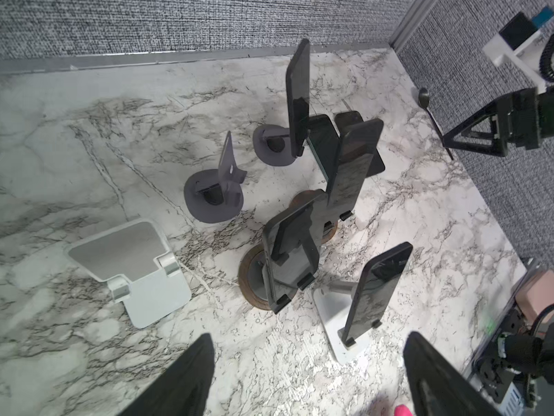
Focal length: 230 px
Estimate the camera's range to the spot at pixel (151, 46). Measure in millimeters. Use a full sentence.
The depth of the spot at pixel (151, 46) is 445 millimeters.
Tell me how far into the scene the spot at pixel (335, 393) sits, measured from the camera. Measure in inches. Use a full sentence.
The spot at pixel (335, 393) appears at a camera distance of 12.7 inches.
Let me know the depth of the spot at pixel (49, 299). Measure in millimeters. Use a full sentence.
Seen from the camera, the spot at pixel (49, 299) lies at a depth of 289 millimeters.
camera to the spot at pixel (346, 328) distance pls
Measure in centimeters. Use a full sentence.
Looking through the camera, the spot at pixel (346, 328) is about 27.5 centimeters away.
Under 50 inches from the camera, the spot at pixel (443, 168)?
Yes.
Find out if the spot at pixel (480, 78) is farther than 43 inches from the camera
No.
